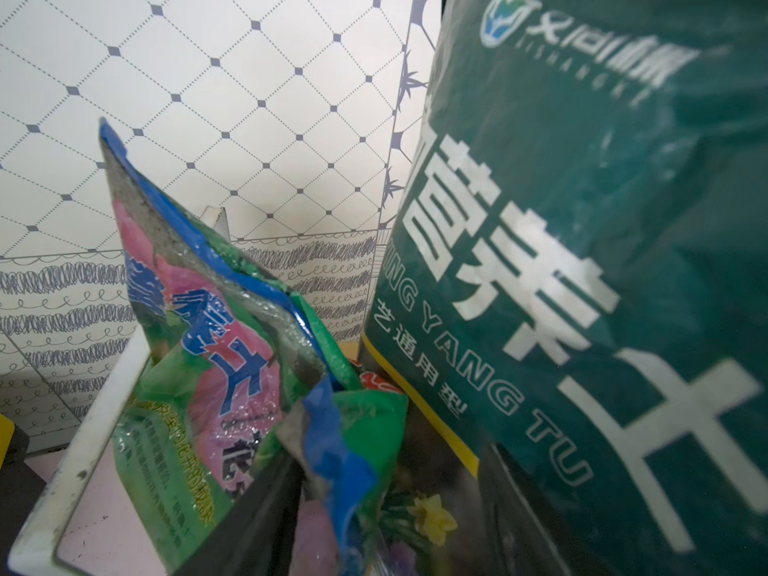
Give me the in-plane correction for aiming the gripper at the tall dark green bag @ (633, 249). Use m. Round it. right by 0.05 meters; up by 0.06 meters
